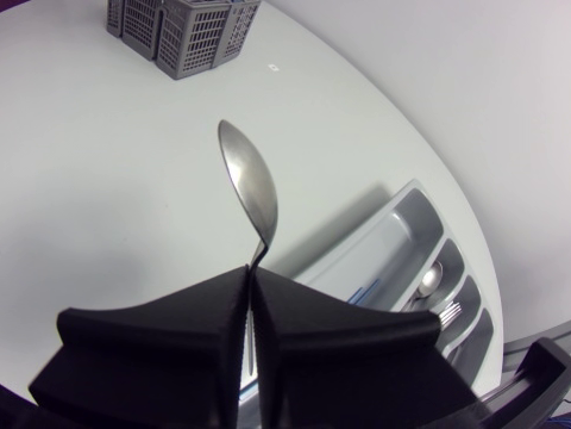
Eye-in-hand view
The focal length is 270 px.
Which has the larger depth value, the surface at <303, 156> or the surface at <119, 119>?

surface at <303, 156>

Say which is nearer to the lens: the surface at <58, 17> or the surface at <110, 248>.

surface at <110, 248>

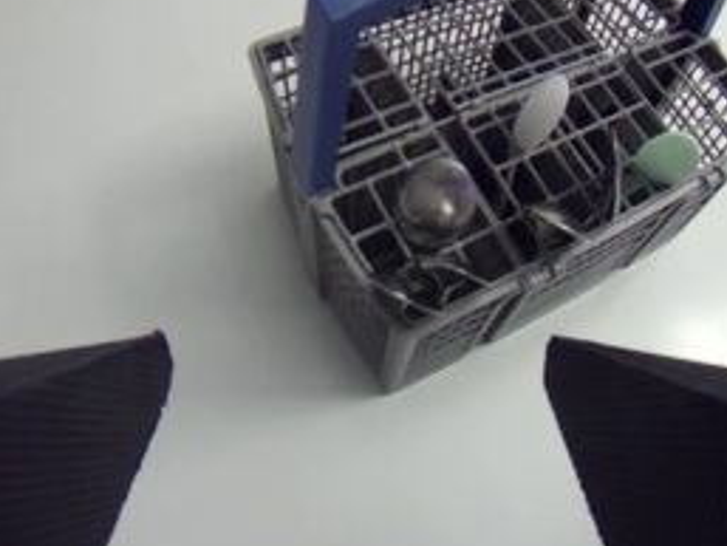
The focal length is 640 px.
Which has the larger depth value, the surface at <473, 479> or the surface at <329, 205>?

surface at <473, 479>

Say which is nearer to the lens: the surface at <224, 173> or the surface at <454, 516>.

surface at <454, 516>

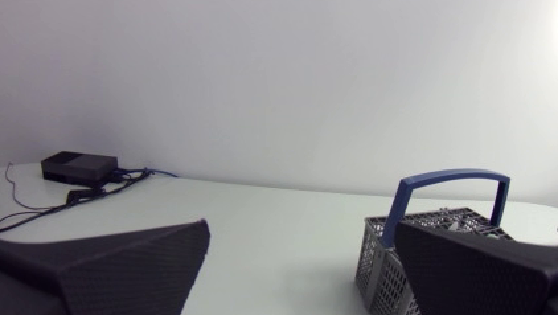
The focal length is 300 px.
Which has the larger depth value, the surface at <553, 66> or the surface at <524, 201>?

surface at <524, 201>

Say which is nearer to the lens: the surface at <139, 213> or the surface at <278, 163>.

surface at <139, 213>

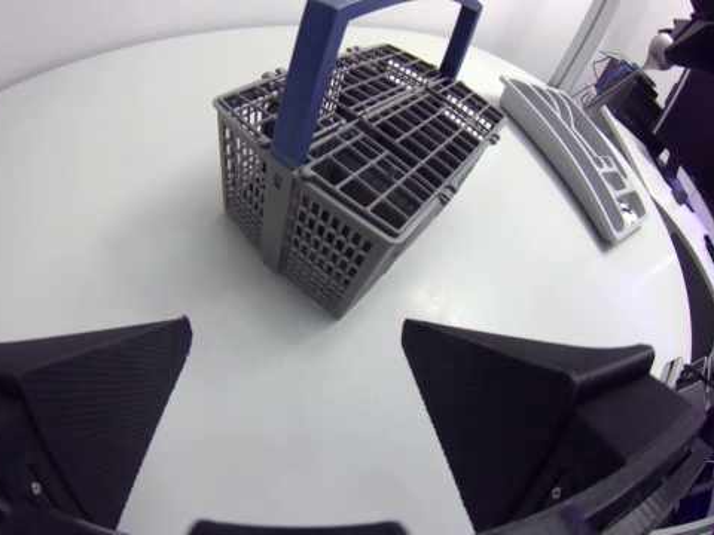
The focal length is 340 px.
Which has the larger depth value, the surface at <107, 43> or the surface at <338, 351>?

surface at <107, 43>

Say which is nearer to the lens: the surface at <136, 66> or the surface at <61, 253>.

surface at <61, 253>

